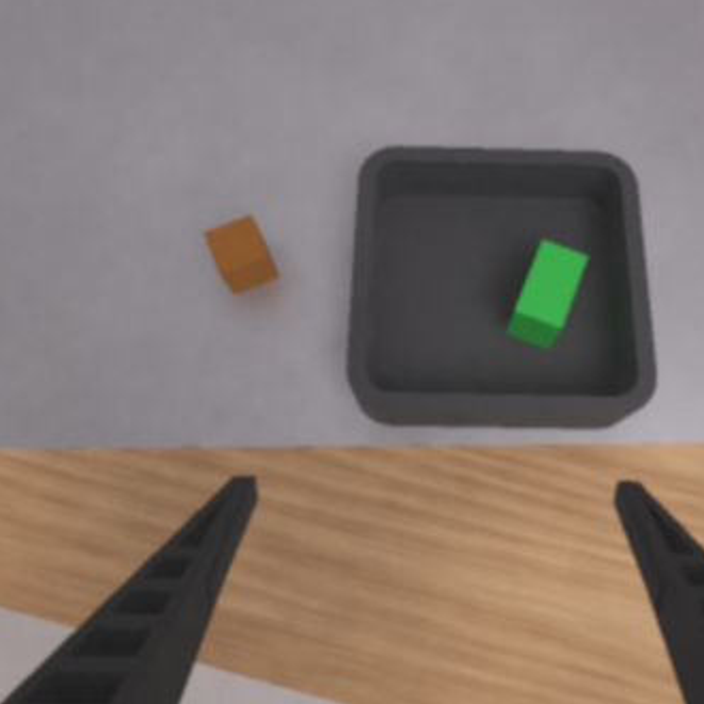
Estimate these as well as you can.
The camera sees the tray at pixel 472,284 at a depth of 26.8 centimetres.
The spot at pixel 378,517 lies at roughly 24.6 centimetres from the camera.
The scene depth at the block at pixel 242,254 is 26.3 centimetres.
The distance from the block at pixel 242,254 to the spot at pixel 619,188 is 16.2 centimetres.
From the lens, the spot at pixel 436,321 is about 26.5 centimetres away.
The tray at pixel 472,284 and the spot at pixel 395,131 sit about 9.1 centimetres from each other.
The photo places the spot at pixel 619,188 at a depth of 24.8 centimetres.
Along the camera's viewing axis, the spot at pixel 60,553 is 25.7 centimetres out.
